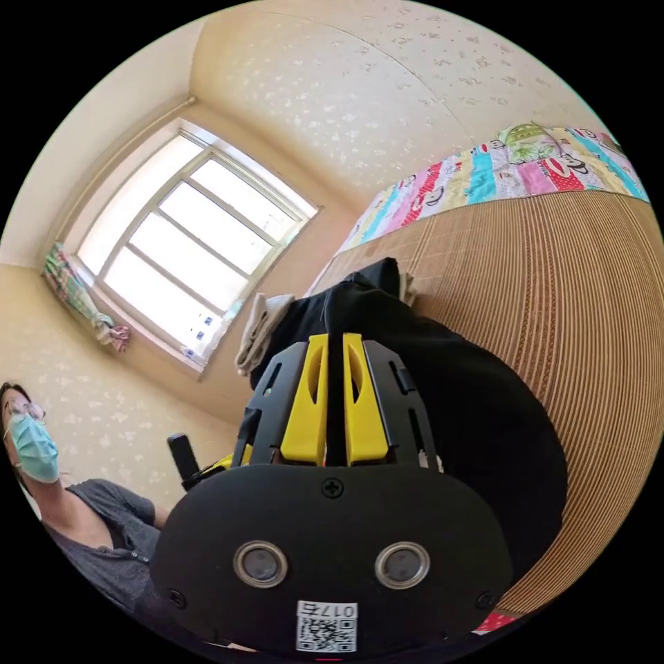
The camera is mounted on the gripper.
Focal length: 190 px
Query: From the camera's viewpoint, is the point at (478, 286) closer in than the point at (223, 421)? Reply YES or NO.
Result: YES.
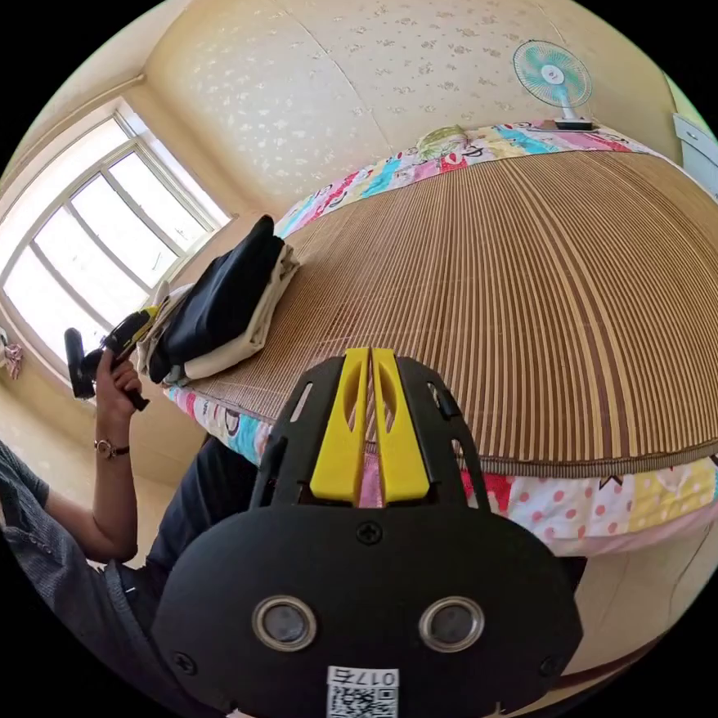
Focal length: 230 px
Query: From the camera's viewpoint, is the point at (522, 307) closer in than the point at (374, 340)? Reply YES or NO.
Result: YES.
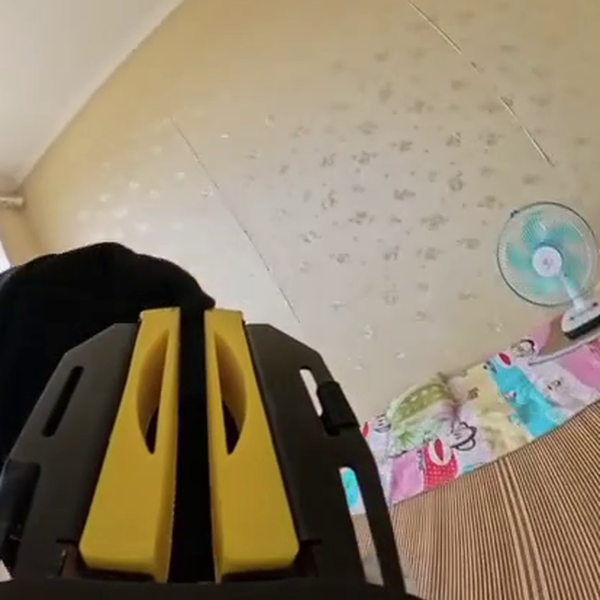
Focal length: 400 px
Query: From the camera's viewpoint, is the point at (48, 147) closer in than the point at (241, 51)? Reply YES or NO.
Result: NO.
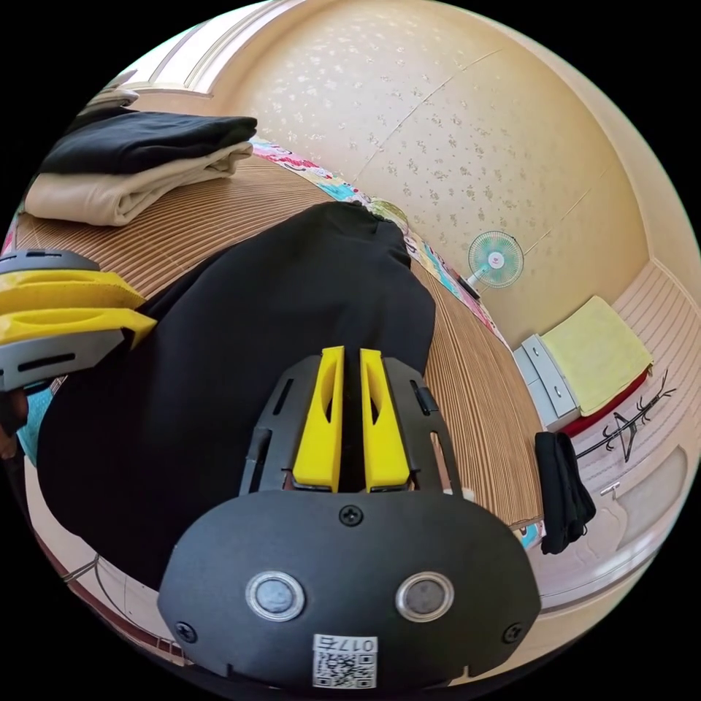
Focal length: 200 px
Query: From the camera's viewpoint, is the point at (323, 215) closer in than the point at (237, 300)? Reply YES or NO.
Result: NO.
